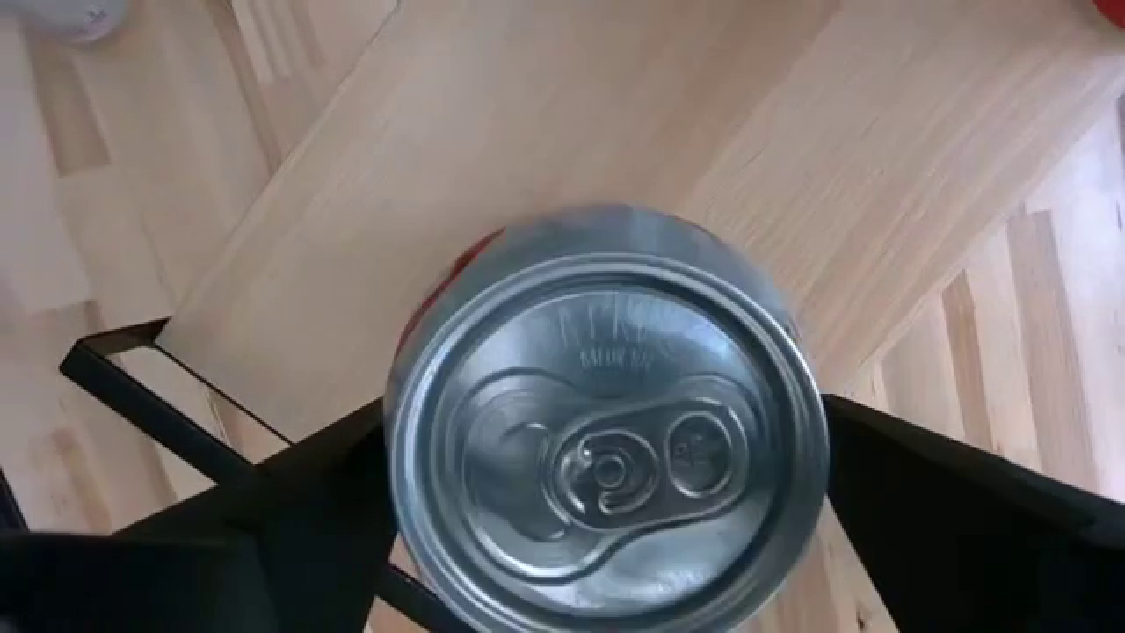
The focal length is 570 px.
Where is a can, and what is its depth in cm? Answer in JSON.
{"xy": [607, 431], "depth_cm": 8.1}
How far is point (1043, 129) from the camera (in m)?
0.185
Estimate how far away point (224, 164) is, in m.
0.322
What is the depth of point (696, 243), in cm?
8.4
